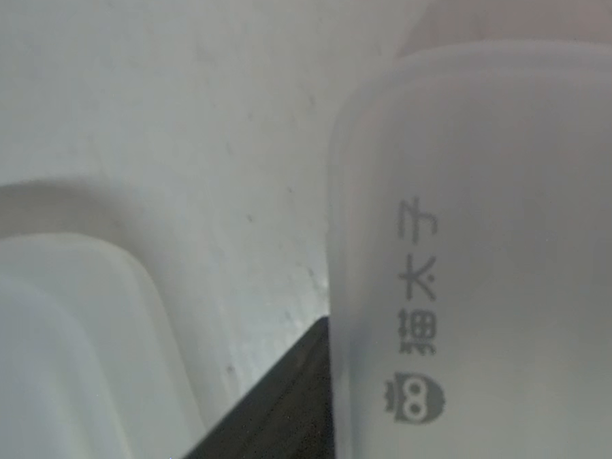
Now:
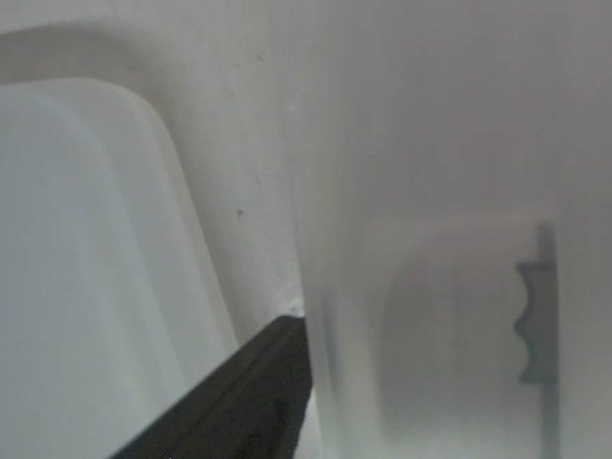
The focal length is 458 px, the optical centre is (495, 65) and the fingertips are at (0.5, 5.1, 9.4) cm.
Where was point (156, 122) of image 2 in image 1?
[142, 276]
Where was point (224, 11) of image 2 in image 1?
[214, 171]
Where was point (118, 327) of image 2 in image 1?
out of view
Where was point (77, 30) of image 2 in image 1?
[63, 187]
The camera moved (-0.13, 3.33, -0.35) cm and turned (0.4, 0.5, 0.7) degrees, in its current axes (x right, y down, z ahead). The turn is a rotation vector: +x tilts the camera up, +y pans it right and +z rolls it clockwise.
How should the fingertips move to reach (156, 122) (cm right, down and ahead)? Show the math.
Same point in image 1: (142, 276)
Lens distortion: small
Without the rotation = (142, 276) rotated by (-0.4, -0.5, -0.7) degrees = (137, 286)
Parallax in y = 286 − 122 = 164 px
Pixels from centre = 286 − 65 = 221 px
Depth = (focal length × move down − pixels from centre × move ahead) / parallax = (458 × 3.33 − 221 × (-0.35)) / 164 = (1525.14 − (-77.35)) / 164 = 1602.49 / 164 = 9.8 cm
Right of the camera = (x − centre x) × depth / focal length = (156 − 495) × 9.8 / 458 = -7.3 cm
Down from the camera = (y − centre y) × depth / focal length = (122 − 65) × 9.8 / 458 = 1.2 cm
Offset = (right, down, depth) − fingertips = (-7.3, 1.2, 9.8) − (0.5, 5.1, 9.4) = (-7.8, -3.9, 0.4) cm
Between the fingers? no
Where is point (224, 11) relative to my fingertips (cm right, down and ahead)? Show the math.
Same point in image 1: (214, 171)
Lens distortion: small
Without the rotation = (214, 171) rotated by (-0.4, -0.5, -0.7) degrees = (209, 178)
Parallax in y = 178 − 11 = 167 px
Pixels from centre = 178 − 65 = 113 px
Depth = (focal length × move down − pixels from centre × move ahead) / parallax = (458 × 3.33 − 113 × (-0.35)) / 167 = (1525.14 − (-39.55)) / 167 = 1564.69 / 167 = 9.4 cm
Right of the camera = (x − centre x) × depth / focal length = (224 − 495) × 9.4 / 458 = -5.6 cm
Down from the camera = (y − centre y) × depth / focal length = (11 − 65) × 9.4 / 458 = -1.1 cm
Offset = (right, down, depth) − fingertips = (-5.6, -1.1, 9.4) − (0.5, 5.1, 9.4) = (-6.1, -6.2, 0.0) cm
Between the fingers? no
